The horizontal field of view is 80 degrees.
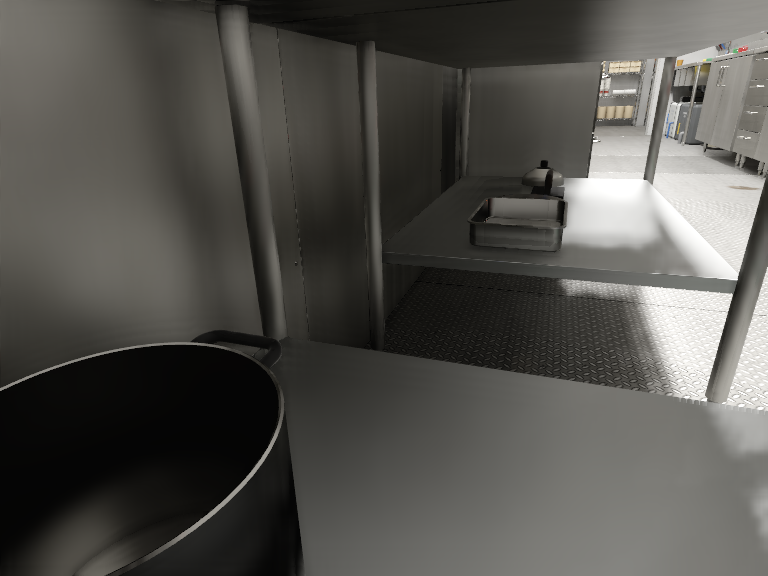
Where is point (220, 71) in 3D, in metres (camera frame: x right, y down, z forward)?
(-0.223, -0.295, 0.627)

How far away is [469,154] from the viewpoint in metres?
2.119

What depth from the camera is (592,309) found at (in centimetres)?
144.5

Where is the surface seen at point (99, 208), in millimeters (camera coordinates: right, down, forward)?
(-296, -83, 478)

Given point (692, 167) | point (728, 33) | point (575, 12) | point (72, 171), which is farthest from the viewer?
point (692, 167)

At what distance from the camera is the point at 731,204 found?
267.3 centimetres

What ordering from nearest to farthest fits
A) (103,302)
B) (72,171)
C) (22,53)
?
(22,53), (72,171), (103,302)

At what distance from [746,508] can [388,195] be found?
108.3 centimetres

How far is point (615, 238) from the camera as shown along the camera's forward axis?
3.683ft

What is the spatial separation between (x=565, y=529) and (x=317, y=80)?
2.703 ft

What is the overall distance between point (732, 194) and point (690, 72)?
143.07 inches

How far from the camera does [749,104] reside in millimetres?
3624

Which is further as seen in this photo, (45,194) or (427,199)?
(427,199)

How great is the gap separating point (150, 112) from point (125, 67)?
5.0cm

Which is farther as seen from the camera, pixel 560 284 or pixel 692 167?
pixel 692 167

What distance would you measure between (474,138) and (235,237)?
1645 mm

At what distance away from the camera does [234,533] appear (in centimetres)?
21.3

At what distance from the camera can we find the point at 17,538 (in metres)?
0.310

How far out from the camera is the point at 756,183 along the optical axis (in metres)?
3.224

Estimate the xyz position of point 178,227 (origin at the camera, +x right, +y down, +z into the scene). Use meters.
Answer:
(-0.261, -0.077, 0.583)

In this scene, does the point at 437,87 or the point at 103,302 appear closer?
the point at 103,302

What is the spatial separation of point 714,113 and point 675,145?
1217mm

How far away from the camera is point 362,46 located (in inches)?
35.86
